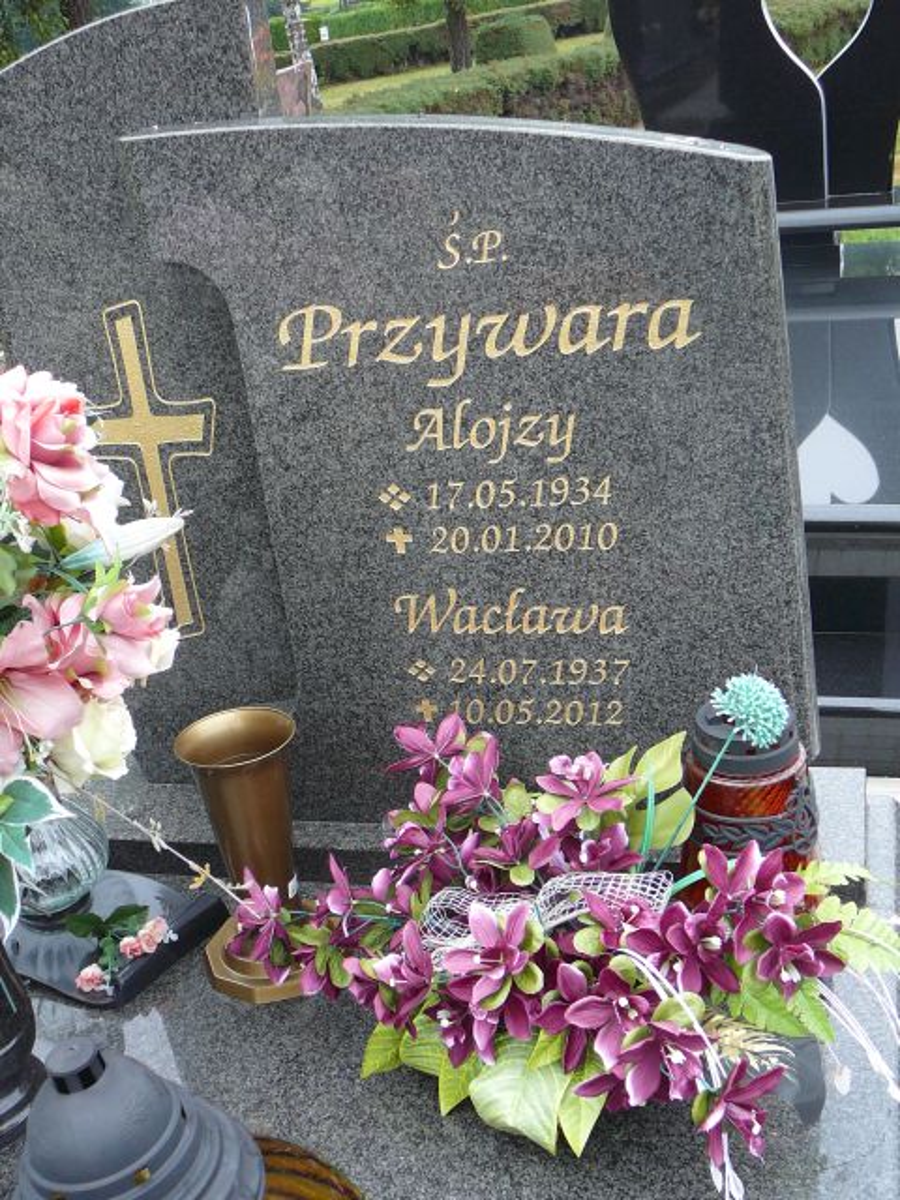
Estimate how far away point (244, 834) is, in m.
1.552
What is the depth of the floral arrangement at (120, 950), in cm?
163.7
